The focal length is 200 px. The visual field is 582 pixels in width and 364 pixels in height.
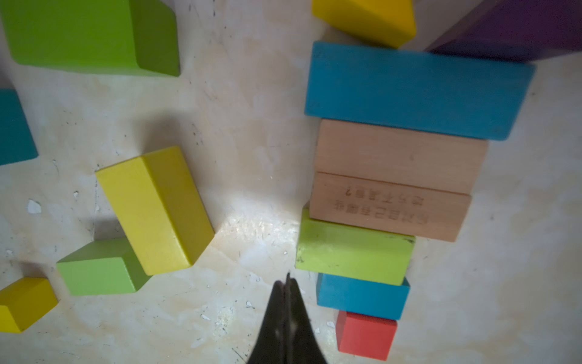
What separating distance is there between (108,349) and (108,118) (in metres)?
0.19

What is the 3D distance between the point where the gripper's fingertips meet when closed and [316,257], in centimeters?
2.8

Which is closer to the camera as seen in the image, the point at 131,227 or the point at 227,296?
the point at 131,227

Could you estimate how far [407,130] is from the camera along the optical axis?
9.4 centimetres

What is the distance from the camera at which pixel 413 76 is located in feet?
0.29

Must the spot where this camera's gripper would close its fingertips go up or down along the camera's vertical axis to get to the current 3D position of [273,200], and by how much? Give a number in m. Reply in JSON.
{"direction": "up", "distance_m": 0.037}

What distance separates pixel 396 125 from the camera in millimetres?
93

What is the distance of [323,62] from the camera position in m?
0.09

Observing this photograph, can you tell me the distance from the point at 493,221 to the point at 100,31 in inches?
8.24

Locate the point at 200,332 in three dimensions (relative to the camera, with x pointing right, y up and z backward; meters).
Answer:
(-0.068, -0.117, -0.164)

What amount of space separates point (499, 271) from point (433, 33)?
131 mm

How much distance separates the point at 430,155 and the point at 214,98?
4.47 inches

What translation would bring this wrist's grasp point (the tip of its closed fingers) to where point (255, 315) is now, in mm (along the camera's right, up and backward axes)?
(-22, -46, -57)

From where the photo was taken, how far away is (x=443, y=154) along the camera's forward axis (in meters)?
0.09

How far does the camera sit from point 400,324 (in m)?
0.14

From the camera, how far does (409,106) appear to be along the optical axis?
9.1 cm

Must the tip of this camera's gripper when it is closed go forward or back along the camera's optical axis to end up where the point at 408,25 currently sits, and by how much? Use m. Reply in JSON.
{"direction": "back", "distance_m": 0.022}

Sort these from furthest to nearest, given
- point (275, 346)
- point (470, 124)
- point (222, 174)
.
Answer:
point (222, 174) → point (470, 124) → point (275, 346)

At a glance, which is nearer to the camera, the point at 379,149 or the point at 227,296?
the point at 379,149

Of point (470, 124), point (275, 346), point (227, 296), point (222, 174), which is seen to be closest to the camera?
point (275, 346)

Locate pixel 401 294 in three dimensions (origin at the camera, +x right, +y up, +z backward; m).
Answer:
(0.067, -0.063, -0.117)

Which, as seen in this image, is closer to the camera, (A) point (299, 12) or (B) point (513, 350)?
(A) point (299, 12)

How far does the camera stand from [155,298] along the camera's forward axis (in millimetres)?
160

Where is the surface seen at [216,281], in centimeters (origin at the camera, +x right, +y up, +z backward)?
(-4.9, -7.1, -14.8)

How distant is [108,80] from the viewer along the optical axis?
0.12m

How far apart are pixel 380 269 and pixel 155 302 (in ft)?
0.55

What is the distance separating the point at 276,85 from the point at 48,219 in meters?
0.19
